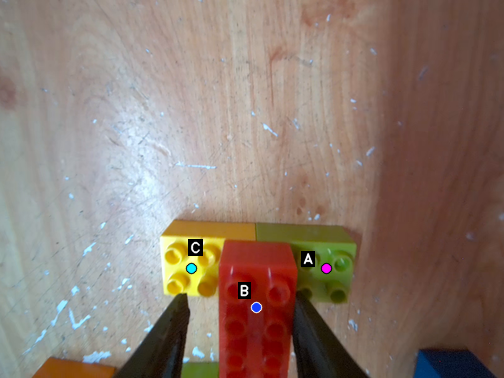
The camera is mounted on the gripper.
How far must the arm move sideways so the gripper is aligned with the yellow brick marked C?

The lateral move that lines the hand up with the yellow brick marked C is 0.026 metres to the left.

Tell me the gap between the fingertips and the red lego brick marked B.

The separation between the fingertips and the red lego brick marked B measures 0.009 metres.

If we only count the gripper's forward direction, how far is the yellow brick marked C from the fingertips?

The gripper's remaining advance to be level with the yellow brick marked C is 0.016 metres.

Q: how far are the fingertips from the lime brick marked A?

The distance separating the lime brick marked A from the fingertips is 0.045 metres.

